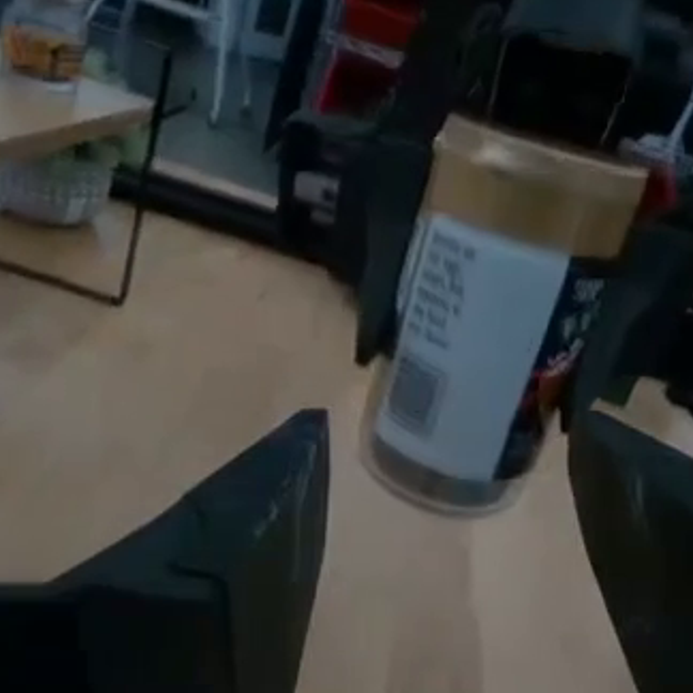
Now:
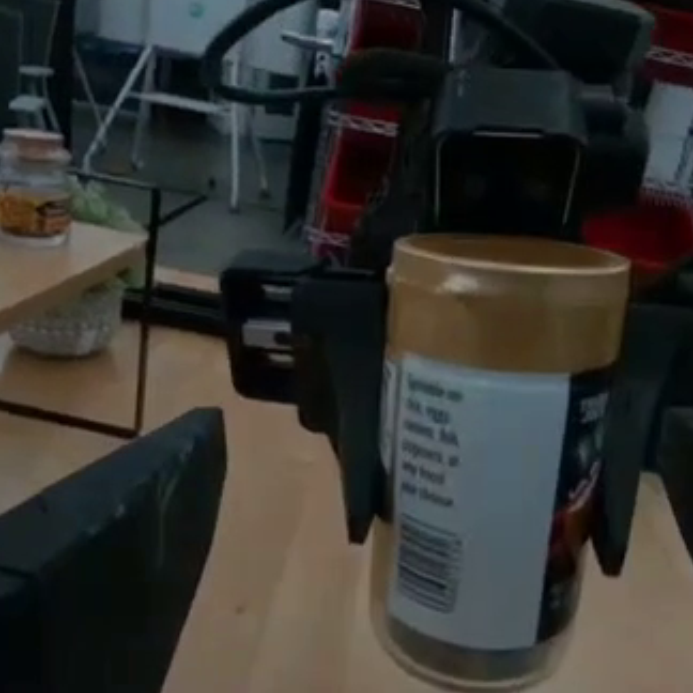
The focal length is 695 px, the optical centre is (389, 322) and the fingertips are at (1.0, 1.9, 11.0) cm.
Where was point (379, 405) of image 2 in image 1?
[405, 255]
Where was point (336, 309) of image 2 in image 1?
[384, 168]
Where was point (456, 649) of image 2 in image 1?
[426, 471]
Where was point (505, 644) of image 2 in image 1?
[467, 475]
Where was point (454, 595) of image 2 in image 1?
[432, 425]
